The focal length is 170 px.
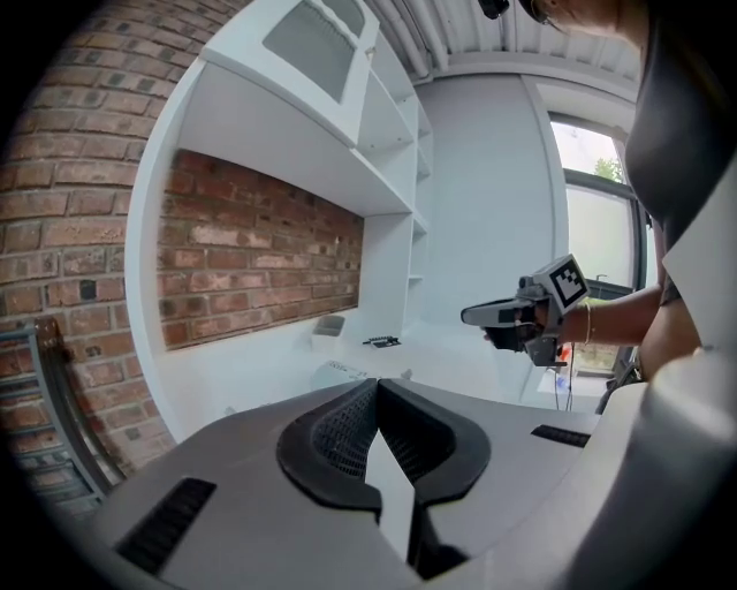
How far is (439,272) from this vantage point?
967 millimetres

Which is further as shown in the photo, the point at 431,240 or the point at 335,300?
the point at 431,240

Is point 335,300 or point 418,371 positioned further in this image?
point 335,300

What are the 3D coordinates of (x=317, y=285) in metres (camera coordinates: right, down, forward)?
(-0.230, -0.035, 0.689)

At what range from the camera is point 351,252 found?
859mm

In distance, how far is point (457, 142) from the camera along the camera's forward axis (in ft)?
2.75

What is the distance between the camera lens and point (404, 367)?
465 mm

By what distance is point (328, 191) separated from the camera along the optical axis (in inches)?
19.81

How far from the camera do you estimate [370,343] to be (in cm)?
59.8

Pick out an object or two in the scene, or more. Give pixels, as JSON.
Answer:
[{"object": "pouch", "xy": [341, 370]}]

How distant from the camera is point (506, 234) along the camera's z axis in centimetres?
81.3

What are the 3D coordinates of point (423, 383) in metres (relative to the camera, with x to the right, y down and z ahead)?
(0.121, 0.220, 0.392)

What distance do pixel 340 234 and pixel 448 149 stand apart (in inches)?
35.56

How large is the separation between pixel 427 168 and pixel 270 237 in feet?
2.74

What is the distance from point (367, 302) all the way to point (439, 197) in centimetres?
75.2

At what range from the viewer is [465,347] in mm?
629

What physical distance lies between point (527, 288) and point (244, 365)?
2.055 ft

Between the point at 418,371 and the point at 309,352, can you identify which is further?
the point at 309,352
